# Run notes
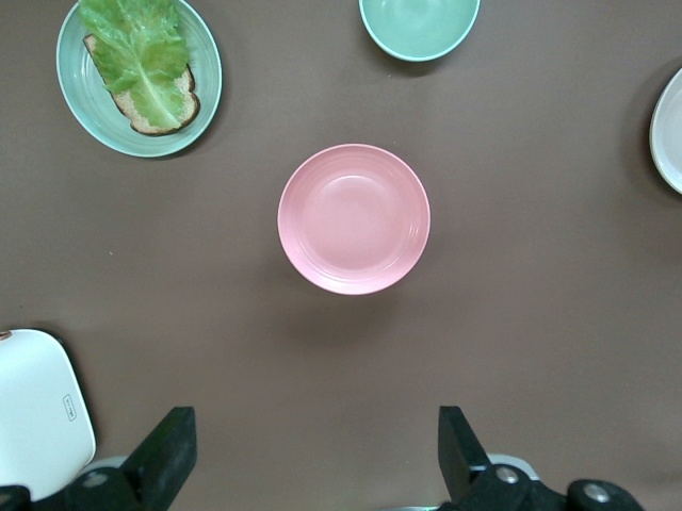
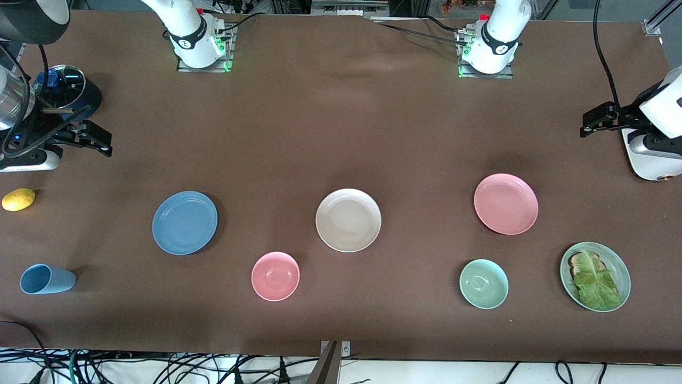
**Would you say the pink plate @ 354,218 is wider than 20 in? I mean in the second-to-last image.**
No

